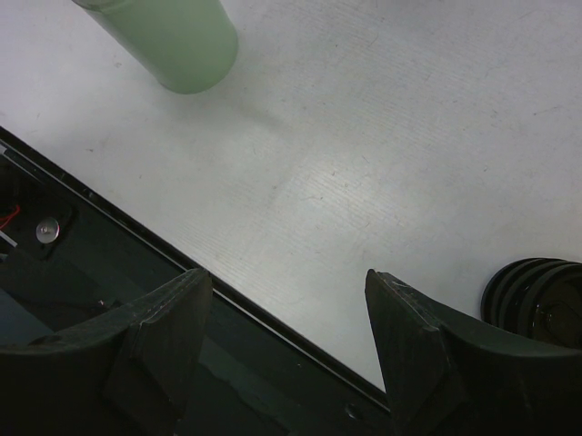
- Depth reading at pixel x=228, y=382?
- 13.5 in
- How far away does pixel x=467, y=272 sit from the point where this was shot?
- 12.5 in
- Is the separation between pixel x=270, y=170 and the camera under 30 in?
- yep
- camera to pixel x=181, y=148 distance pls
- 15.3 in
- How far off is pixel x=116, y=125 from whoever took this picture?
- 16.1 in
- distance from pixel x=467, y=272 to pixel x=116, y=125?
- 15.8 in
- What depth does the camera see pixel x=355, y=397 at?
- 12.7 in
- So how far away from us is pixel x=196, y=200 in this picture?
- 14.8 in
